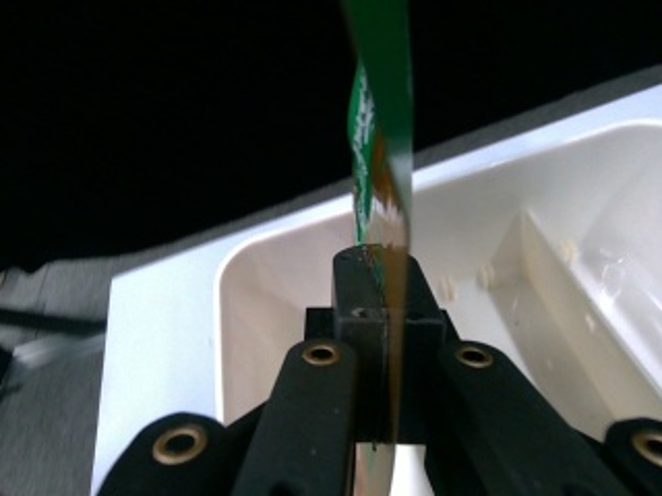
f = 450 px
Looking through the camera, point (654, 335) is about 23.9 cm away.
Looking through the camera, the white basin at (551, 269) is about 23.4 cm away.
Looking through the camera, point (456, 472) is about 6.3 cm away.
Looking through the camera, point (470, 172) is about 22.4 cm away.
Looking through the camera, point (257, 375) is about 22.2 cm away.
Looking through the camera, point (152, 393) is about 29.4 cm away.
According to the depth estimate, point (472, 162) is 36.5 cm from the camera.
